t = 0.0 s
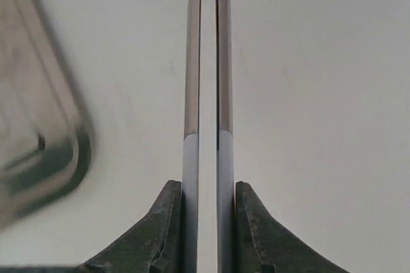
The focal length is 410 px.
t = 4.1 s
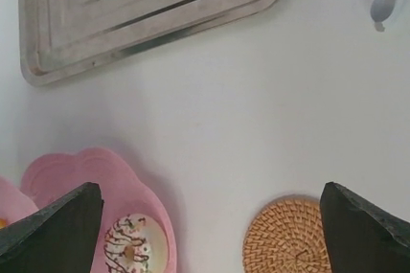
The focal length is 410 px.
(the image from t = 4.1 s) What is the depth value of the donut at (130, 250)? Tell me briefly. In camera coordinates, the donut at (130, 250) has a depth of 38.5cm.
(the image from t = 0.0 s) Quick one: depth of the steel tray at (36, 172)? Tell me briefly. In camera coordinates, the steel tray at (36, 172) has a depth of 31.1cm.
